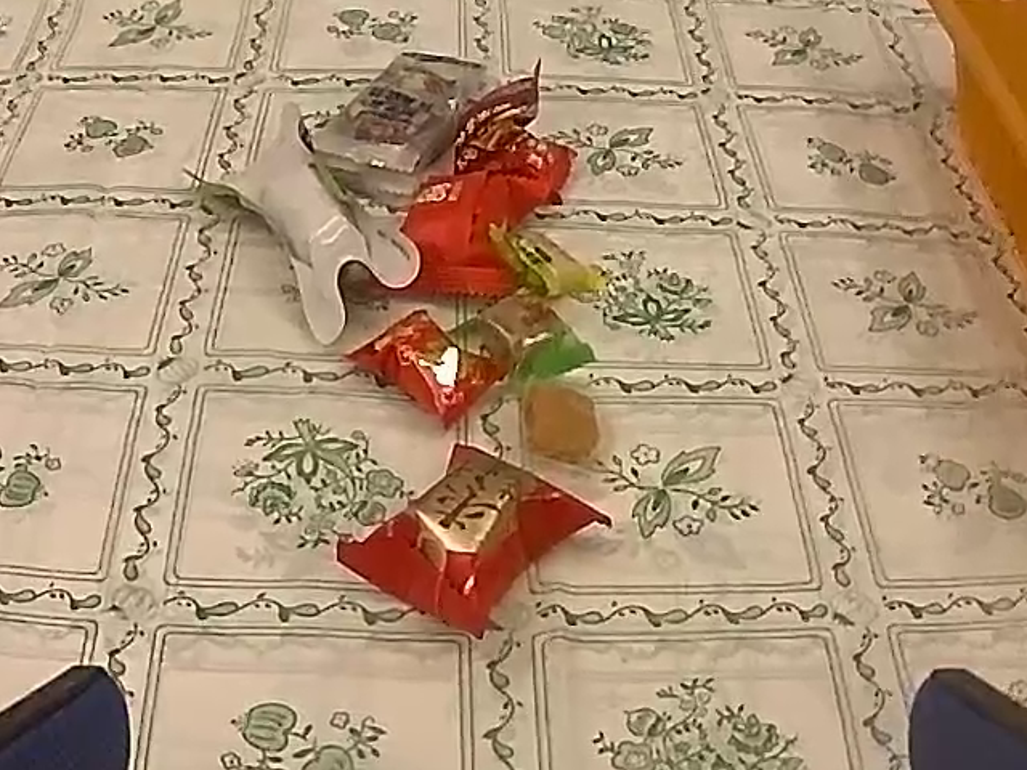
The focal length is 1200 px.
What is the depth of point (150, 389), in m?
0.37
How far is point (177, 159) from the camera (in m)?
0.45
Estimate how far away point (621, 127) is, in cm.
48.7
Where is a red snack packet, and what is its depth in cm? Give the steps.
Location: (458, 541)
Opposite edges: (399, 597), (535, 477)
Apparent size = sqrt((535 - 399)^2 + (597 - 477)^2) = 181 px
Real size: about 4.8 cm
Depth = focal length * real size / apparent size = 1200 * 4.8 / 181 = 31.8 cm
